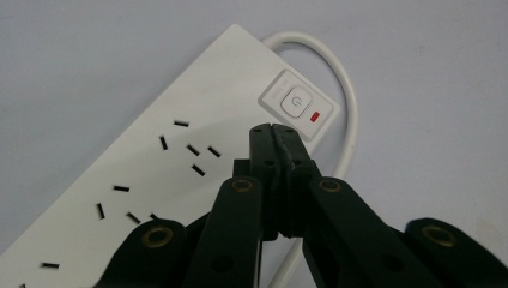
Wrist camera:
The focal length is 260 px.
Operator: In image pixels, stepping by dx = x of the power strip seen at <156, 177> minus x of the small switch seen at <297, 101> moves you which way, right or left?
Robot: left
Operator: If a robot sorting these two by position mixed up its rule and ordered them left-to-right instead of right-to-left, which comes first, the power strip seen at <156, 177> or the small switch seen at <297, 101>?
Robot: the power strip
